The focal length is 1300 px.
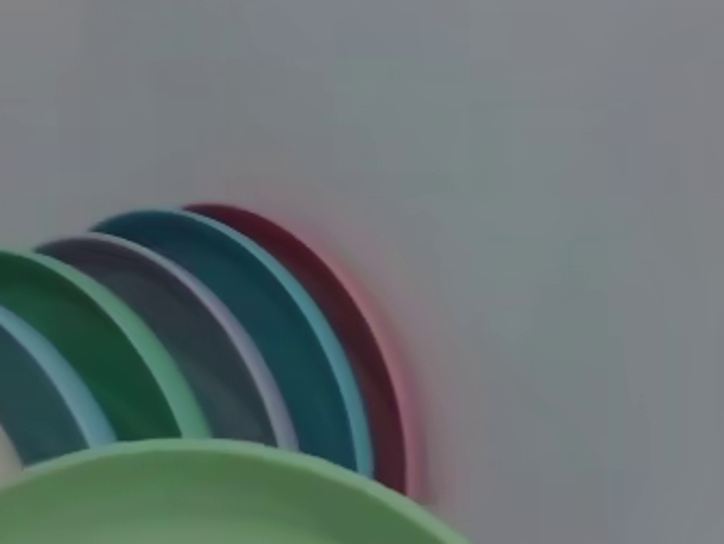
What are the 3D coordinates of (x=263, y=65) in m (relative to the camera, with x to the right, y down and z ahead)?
(-0.040, -0.084, 0.529)

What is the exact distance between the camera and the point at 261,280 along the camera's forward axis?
0.492m

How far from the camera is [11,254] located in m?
0.468

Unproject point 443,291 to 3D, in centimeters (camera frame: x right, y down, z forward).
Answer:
(3.1, 0.7, 49.4)

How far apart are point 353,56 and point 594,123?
0.103m

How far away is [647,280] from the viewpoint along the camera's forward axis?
44.9 cm

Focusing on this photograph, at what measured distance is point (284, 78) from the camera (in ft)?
1.719

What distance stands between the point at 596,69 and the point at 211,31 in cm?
17.2

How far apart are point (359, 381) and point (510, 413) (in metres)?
0.058

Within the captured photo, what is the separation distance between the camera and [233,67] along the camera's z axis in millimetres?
538

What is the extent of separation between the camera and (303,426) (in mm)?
470

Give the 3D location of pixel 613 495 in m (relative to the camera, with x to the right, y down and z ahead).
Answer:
(0.090, 0.080, 0.465)

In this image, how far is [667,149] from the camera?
440mm

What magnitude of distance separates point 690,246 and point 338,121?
0.149m

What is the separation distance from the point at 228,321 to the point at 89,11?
0.618ft

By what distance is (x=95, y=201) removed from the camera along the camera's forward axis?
590 millimetres

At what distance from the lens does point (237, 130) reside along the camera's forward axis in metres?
0.540

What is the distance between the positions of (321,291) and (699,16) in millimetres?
172
